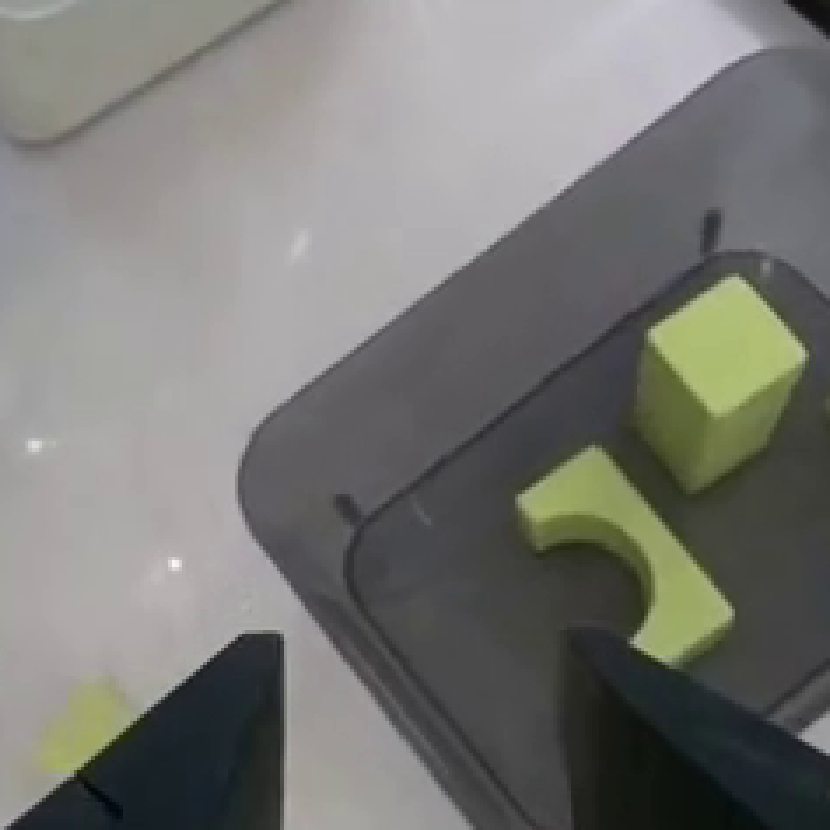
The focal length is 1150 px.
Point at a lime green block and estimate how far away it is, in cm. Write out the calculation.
Location: (583, 506)
Edges: (550, 475), (695, 654)
Span in the image = √((695 - 550)² + (654 - 475)²) = 230 px
Actual span ≈ 6.1 cm
Depth = focal length × actual span / span in the image = 1150 × 6.1 / 230 = 30.5 cm
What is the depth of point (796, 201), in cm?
33.3
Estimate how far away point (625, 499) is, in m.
0.31
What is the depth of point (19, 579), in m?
0.37
